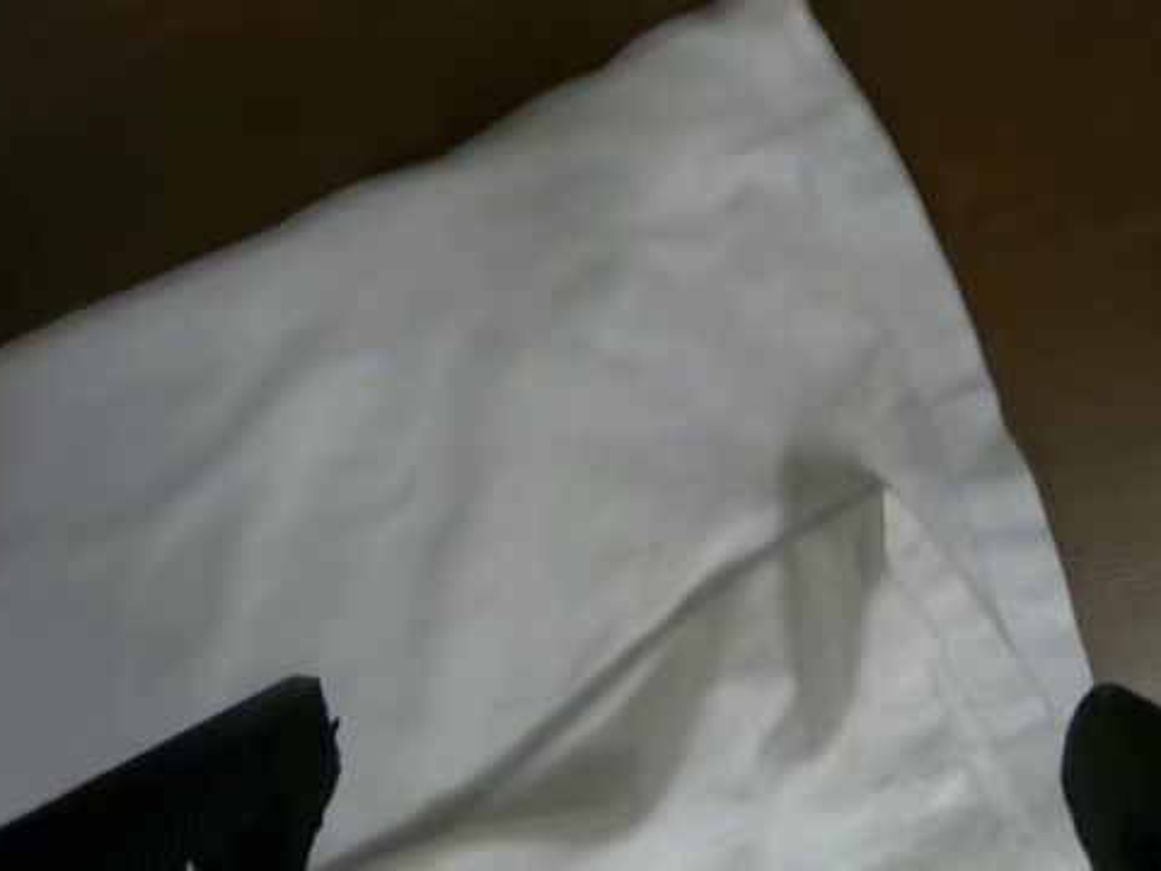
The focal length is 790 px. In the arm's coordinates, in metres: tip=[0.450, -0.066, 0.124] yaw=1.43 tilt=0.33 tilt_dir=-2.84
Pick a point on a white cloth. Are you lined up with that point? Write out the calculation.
White cloth: pixel (509, 456)
Spot straight below the gripper: (769, 493)
Gap right in the picture ≈ -0.079 m
Gap up in the picture ≈ 0.008 m
Picture right, in the arm's axes = (cos(yaw), sin(yaw)) = (cos(1.43), sin(1.43)) = (0.140, 0.990)
Picture up, in the arm's axes = (-sin(yaw), cos(yaw)) = (-0.990, 0.140)
Move = gap right × picture right + gap up × picture up = -0.079 × (0.140, 0.990) + 0.008 × (-0.990, 0.140) = (-0.019, -0.077) m
New position = tip + move = (0.450, -0.066) + (-0.019, -0.077) = (0.431, -0.143) m
Distance to move = √((-0.019)² + (-0.077)²) = 0.079 m
Lined up (within 0.02 m)? 0.079 ≥ 0.02, so no
